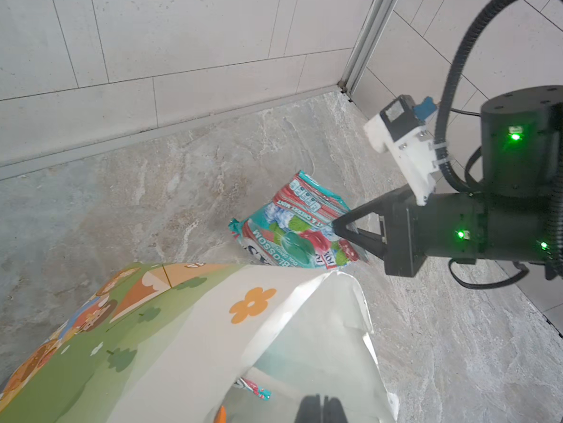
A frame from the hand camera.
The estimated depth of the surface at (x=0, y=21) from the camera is 37 cm.
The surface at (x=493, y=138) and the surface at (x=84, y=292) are 43 cm apart.
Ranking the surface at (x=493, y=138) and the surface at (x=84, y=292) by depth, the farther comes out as the surface at (x=84, y=292).
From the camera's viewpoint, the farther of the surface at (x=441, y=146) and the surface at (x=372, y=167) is the surface at (x=372, y=167).
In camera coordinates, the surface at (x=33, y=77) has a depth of 42 cm.
